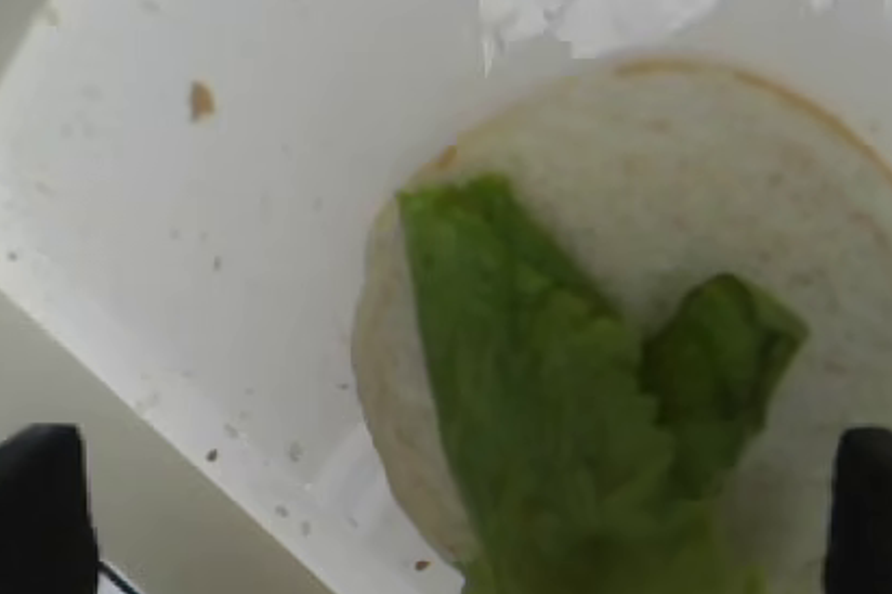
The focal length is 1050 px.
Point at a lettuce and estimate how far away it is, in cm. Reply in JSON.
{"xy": [566, 447], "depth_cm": 13.8}
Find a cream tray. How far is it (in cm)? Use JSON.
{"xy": [198, 269], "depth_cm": 19.4}
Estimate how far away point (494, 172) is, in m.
0.157
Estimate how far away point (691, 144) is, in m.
0.150
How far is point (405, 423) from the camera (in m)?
0.176
